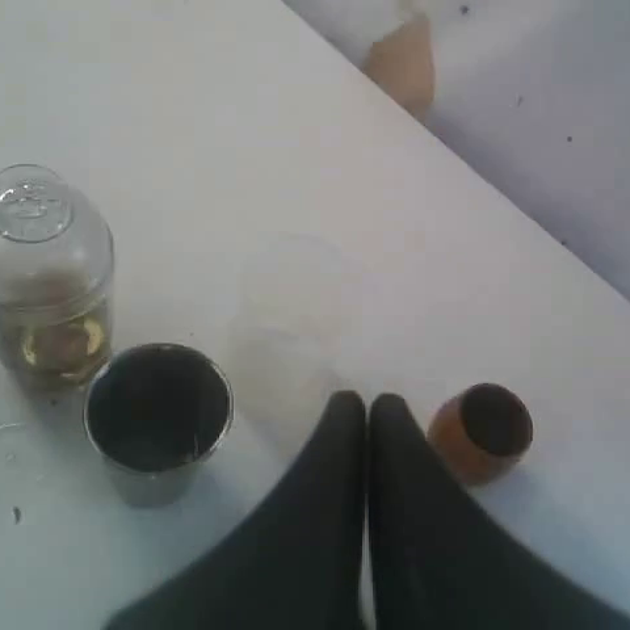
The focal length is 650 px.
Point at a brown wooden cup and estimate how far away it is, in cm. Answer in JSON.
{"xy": [481, 432], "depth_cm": 51.9}
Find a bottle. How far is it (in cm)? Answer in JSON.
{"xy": [37, 246], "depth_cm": 37.1}
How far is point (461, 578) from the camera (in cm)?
6.4
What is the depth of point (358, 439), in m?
0.098
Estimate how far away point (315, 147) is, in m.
0.752
